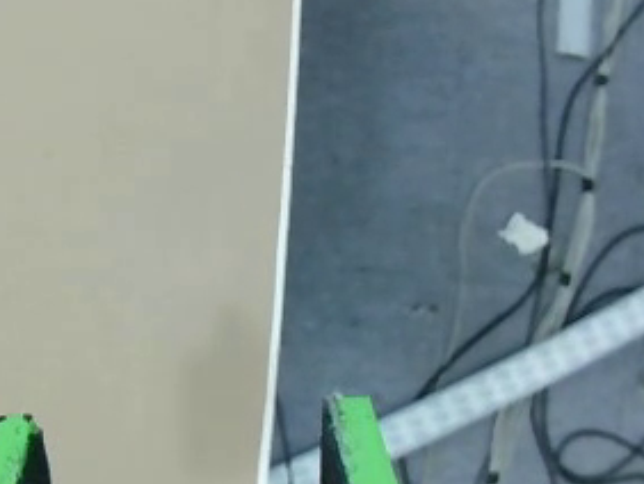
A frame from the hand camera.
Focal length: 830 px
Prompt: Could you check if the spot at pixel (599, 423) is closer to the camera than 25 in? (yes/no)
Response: No.

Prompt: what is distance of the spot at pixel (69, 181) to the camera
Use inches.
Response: About 12.5 in.

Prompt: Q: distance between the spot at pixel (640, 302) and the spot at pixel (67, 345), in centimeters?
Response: About 109.8 cm.

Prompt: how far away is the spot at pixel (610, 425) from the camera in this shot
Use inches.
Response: About 48.4 in.

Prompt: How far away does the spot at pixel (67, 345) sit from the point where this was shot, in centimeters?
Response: About 31.6 cm.

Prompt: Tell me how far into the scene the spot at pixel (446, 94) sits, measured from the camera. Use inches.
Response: About 48.0 in.

